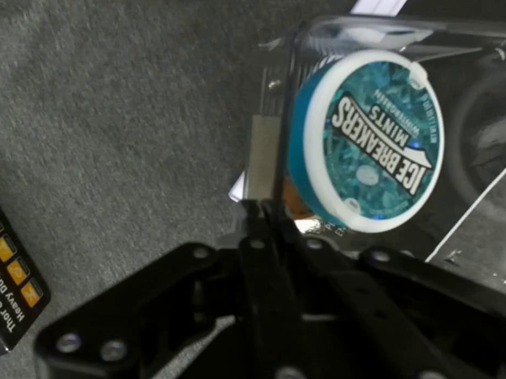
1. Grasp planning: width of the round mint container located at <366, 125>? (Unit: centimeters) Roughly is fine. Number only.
7
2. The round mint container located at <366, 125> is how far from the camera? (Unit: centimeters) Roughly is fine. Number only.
16
